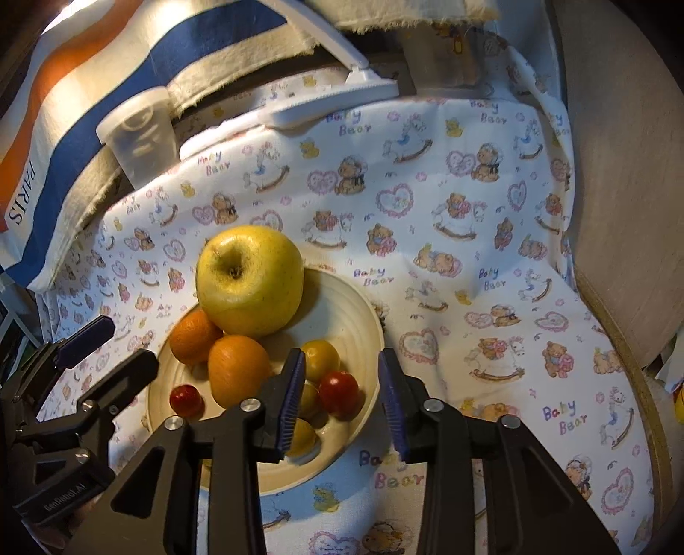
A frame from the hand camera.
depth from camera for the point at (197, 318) approx. 18.6 cm
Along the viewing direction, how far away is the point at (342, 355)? approx. 18.0 cm
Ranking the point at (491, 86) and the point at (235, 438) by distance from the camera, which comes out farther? the point at (491, 86)
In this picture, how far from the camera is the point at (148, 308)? approx. 29.7 cm
